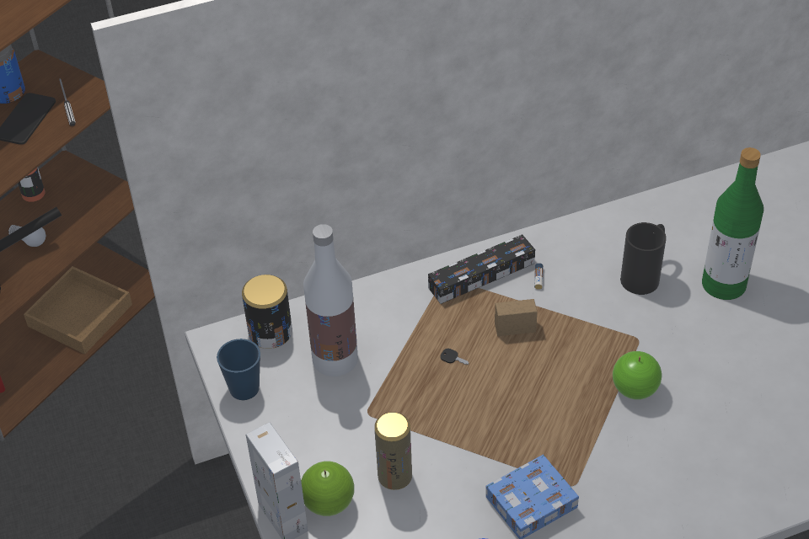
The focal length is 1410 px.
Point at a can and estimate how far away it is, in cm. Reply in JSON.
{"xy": [393, 450], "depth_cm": 207.8}
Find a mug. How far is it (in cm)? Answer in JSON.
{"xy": [643, 258], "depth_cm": 234.9}
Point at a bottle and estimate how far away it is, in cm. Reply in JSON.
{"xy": [329, 309], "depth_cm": 218.9}
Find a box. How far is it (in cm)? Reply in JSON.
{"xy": [516, 317], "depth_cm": 232.8}
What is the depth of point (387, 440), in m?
2.061
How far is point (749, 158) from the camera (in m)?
2.200
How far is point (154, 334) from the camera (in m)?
3.338
